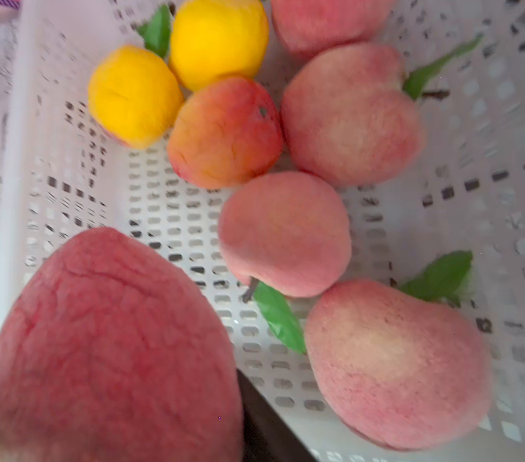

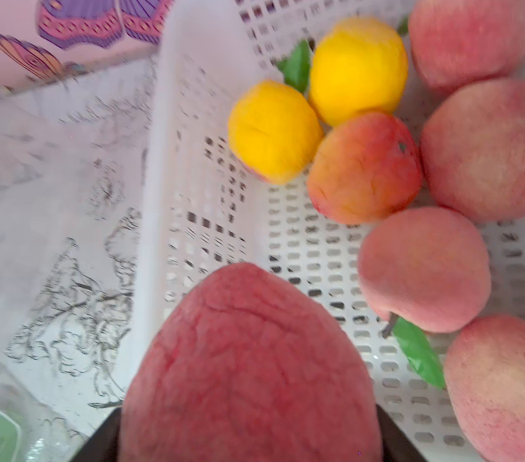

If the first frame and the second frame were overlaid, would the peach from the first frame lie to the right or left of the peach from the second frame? left
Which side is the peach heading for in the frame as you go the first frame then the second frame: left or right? right
